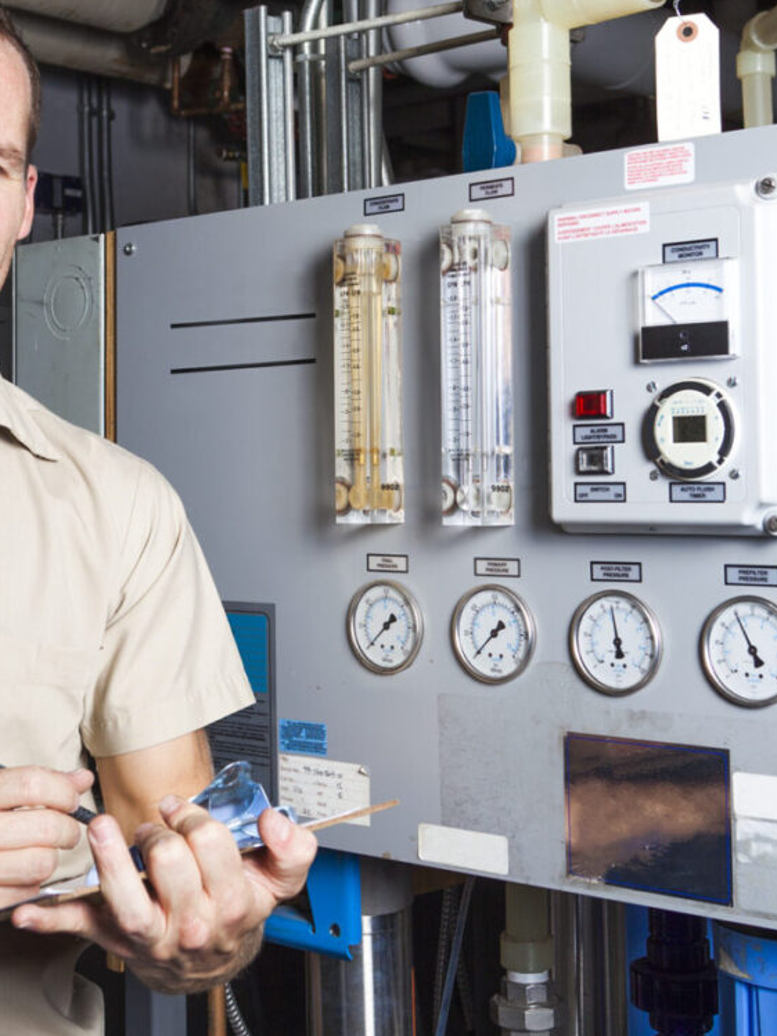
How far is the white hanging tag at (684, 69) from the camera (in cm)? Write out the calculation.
Edges: (685, 15), (689, 138)
Actual size ≈ 12.3 cm
Size in the image = sqrt((689 - 685)^2 + (138 - 15)^2) = 123 px
Focal length ≈ 1610 px
Distance from the camera = focal length * actual size / size in the image = 1610 * 12.3 / 123 = 161.0 cm
